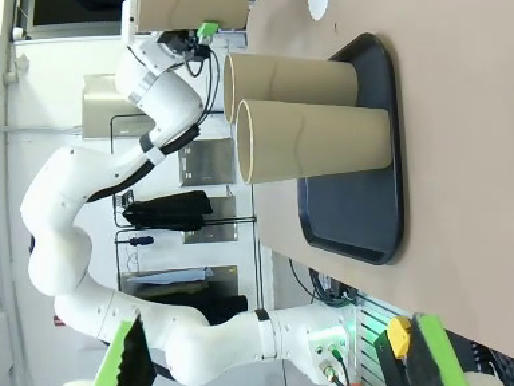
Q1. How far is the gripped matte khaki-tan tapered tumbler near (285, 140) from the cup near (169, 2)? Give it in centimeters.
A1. Straight line: 33.1cm.

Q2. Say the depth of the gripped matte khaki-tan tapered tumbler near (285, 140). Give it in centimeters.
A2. It's 45.6cm away.

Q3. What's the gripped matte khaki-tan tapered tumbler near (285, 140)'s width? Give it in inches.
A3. 2.8in, roughly.

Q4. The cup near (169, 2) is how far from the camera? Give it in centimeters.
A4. About 64.3cm.

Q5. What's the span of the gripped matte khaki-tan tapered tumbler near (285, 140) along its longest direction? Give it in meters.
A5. That's around 0.167m.

